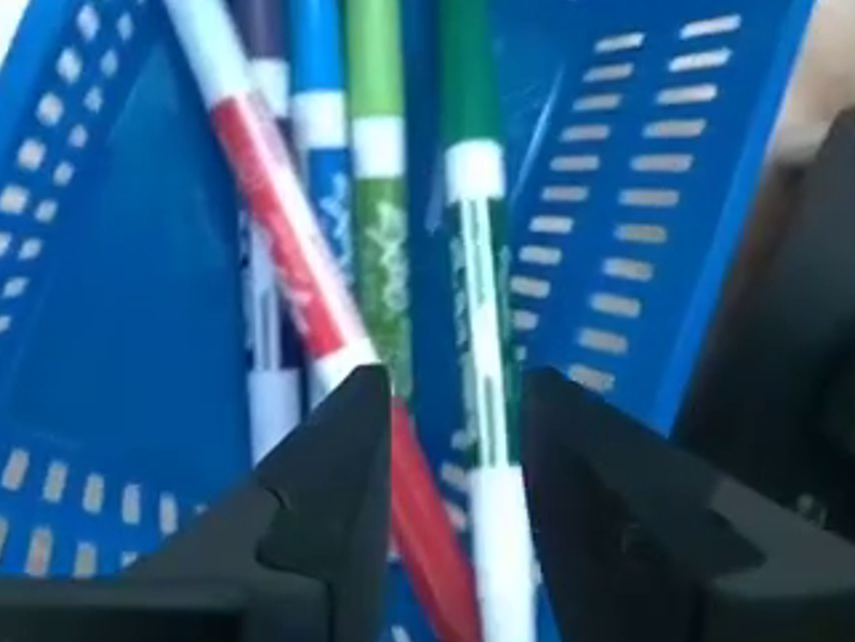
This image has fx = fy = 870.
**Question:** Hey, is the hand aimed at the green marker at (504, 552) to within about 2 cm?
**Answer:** no

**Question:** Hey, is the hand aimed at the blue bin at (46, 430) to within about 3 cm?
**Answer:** no

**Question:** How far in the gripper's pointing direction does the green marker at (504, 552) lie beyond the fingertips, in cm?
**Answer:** I'd say 1.9 cm.

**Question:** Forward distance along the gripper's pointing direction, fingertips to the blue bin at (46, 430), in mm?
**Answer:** I'd say 44 mm.

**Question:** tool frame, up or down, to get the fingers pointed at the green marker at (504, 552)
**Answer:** It's down.

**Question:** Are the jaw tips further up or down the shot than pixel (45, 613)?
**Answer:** In the shot, the jaw tips appear further up.

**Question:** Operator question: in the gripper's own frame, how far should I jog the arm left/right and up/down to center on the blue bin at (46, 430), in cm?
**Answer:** The gripper should go 7.3 cm to the left and 3.4 cm down.

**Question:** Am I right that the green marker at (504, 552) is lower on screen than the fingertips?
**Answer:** Yes.

